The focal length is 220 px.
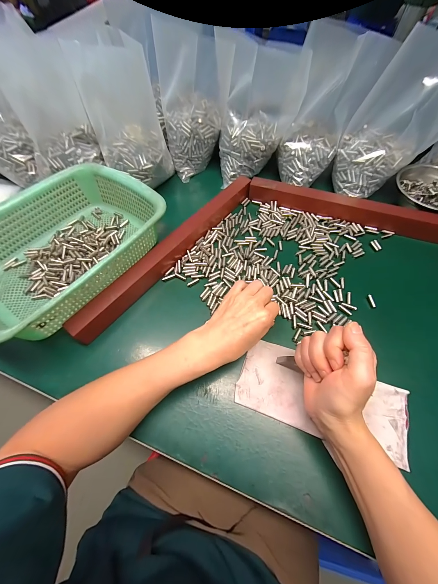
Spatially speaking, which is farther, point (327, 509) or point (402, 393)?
point (402, 393)

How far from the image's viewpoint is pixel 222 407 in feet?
0.885

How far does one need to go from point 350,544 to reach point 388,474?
0.284ft

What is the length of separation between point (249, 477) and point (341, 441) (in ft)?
0.350

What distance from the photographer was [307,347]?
0.239m

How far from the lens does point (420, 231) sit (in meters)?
0.390

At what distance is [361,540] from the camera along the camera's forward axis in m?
0.207

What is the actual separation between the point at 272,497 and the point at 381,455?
0.379 feet

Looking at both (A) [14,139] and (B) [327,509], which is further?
(A) [14,139]

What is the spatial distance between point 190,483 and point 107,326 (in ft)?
0.927

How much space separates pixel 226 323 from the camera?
0.838 ft

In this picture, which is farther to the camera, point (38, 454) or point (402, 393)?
point (402, 393)

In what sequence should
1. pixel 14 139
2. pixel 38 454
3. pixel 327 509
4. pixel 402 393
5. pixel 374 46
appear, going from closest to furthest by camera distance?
pixel 38 454 < pixel 327 509 < pixel 402 393 < pixel 374 46 < pixel 14 139

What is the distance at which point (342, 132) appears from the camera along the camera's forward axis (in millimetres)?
392

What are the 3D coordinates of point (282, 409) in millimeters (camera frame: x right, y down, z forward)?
(76, 140, 266)

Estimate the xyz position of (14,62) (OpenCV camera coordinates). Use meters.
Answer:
(-0.306, -0.343, 0.332)

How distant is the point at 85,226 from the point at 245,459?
43.7cm

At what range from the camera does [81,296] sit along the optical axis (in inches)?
11.68

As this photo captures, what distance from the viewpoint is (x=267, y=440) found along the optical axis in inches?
9.98

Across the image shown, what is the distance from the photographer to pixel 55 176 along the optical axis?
377mm

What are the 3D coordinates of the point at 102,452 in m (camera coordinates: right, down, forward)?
(-0.118, 0.163, 0.226)

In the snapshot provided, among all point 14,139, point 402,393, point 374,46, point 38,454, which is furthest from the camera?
point 14,139

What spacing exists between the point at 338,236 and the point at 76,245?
458 mm
